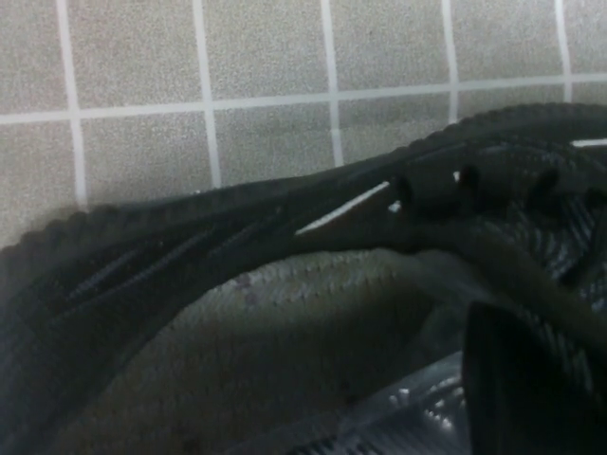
is point (51, 124) further away than 0.11 m from cam
Reply YES or NO.
Answer:
YES
Compute the depth of point (313, 388) in camera coordinates. Give it in metres. Number only.
Answer:
0.18
Please tell me the depth of point (397, 81) as seen from the camera. Give it in metres. Number only.
Answer:
0.19
Estimate the camera's range to point (122, 40). Give it in metres. Number only.
Answer:
0.18
Is point (287, 311) nearer than 0.3 m to the camera or not? Reply YES or NO.
Answer:
YES
Is point (142, 48) less than 0.3 m away from where the picture was taken? Reply YES or NO.
Answer:
YES
